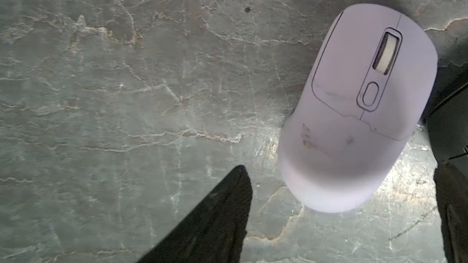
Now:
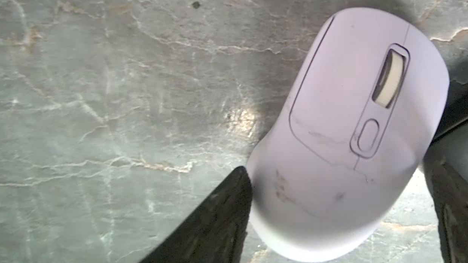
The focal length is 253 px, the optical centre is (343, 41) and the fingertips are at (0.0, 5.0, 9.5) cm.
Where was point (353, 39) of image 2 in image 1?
[357, 25]
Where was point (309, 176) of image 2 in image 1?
[326, 125]
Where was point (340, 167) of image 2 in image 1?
[349, 117]
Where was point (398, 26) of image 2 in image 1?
[393, 15]
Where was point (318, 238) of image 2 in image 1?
[337, 182]
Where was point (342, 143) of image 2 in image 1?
[351, 99]
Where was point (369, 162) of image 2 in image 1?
[372, 114]
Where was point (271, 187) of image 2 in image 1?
[299, 138]
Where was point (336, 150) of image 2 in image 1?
[346, 105]
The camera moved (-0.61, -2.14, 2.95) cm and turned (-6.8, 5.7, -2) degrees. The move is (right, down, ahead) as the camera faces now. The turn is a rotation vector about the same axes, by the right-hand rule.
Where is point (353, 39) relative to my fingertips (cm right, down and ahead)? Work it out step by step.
Match in image 1: (357, 25)
Lens distortion: small
Without the rotation = (357, 25) rotated by (6.8, -5.7, 2) degrees = (333, -5)
Shift in y = -5 - 39 = -44 px
Pixels from centre = -5 - 41 = -46 px
Depth = (focal length * move down - pixels from centre * move ahead) / shift = (253 * (-2.14) - (-46) * 2.95) / (-44) = (-541.42 - (-135.7)) / (-44) = -405.72 / (-44) = 9.2 cm
Right of the camera = (x - centre x) * depth / focal length = (353 - 343) * 9.2 / 253 = 0.4 cm
Down from the camera = (y - centre y) * depth / focal length = (39 - 41) * 9.2 / 253 = -0.1 cm
From the fingertips = (right, down, depth) - fingertips = (0.4, -0.1, 9.2) - (0.0, 5.0, 9.5) = (0.4, -5.1, -0.3) cm
Between the fingers? no
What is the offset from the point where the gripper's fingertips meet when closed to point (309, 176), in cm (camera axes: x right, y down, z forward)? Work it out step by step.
Match in image 1: (326, 125)
Lens distortion: small
Without the rotation = (326, 125) rotated by (6.8, -5.7, 2) degrees = (299, 93)
Shift in y = 93 - 176 = -83 px
Pixels from centre = 93 - 41 = 52 px
Depth = (focal length * move down - pixels from centre * move ahead) / shift = (253 * (-2.14) - 52 * 2.95) / (-83) = (-541.42 - 153.4) / (-83) = -694.82 / (-83) = 8.4 cm
Right of the camera: about -1.1 cm
Down from the camera: about 4.2 cm
From the fingertips = (right, down, depth) - fingertips = (-1.1, 4.2, 8.4) - (0.0, 5.0, 9.5) = (-1.1, -0.8, -1.1) cm
Between the fingers? maybe
